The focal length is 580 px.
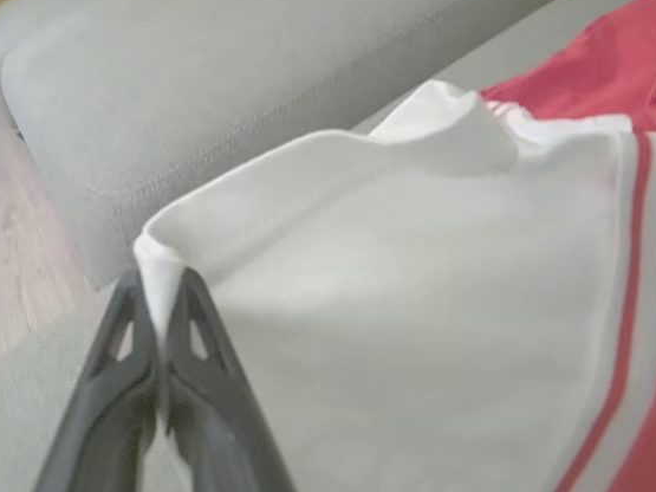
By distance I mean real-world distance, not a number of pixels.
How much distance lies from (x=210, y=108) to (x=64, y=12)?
3.371 feet

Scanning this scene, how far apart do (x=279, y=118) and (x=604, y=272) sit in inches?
17.76

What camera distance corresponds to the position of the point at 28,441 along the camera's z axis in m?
0.250

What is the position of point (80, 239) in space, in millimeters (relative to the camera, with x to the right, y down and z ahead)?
(-267, -7, 593)

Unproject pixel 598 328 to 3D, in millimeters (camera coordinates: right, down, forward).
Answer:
(55, 17, 140)

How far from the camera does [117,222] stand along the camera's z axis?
20.85 inches

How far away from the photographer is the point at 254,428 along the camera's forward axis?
2.75 inches

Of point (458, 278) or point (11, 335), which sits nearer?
point (458, 278)

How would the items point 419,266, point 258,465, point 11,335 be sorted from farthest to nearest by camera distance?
point 11,335, point 419,266, point 258,465

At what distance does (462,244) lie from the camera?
0.134m

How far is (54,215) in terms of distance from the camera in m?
1.276

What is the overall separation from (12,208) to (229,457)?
154.9 centimetres

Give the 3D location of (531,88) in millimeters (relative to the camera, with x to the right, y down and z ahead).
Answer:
(98, -80, 324)

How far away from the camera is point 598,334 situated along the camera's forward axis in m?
0.140

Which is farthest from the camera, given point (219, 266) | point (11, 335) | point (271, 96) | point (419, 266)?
point (11, 335)

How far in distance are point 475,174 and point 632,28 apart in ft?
0.837

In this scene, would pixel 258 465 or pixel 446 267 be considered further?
pixel 446 267

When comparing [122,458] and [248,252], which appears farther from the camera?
[248,252]

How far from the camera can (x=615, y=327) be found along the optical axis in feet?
0.463

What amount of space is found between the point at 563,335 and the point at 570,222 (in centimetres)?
2.4

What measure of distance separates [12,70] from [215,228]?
124.3 centimetres

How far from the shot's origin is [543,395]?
14.0 cm

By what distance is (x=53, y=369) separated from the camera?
0.954 feet
